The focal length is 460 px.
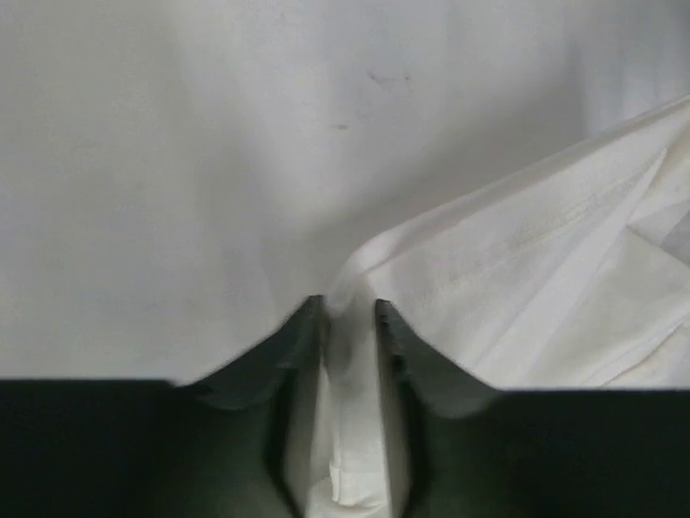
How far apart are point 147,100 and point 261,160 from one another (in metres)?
0.042

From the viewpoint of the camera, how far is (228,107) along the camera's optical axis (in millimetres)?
160

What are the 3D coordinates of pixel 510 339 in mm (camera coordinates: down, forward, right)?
(38, 216, 79)

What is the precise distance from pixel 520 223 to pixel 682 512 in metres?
0.187

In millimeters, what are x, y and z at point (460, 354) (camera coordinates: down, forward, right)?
(43, 207, 52)

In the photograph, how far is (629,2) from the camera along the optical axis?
0.212 meters

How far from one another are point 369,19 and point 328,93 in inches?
1.30

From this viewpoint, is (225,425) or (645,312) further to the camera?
(645,312)

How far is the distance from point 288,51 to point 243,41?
0.016m

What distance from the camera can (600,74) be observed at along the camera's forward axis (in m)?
0.213

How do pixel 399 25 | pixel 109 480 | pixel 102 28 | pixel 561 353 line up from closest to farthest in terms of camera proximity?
pixel 109 480 < pixel 102 28 < pixel 399 25 < pixel 561 353

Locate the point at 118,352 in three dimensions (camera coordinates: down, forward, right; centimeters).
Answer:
(3.2, 16.0, -7.9)

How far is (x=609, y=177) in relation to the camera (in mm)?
220

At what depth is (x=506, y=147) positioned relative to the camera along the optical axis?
20.1 centimetres

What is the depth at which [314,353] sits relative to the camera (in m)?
0.126

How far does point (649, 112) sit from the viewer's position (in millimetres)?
225

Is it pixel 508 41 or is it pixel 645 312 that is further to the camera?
pixel 645 312

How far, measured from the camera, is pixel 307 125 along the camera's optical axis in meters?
0.170

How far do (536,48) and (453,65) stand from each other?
0.044 m

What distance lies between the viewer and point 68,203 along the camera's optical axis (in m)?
0.148

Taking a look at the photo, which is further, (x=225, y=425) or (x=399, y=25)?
(x=399, y=25)

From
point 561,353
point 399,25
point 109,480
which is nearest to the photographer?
point 109,480

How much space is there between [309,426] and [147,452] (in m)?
0.091
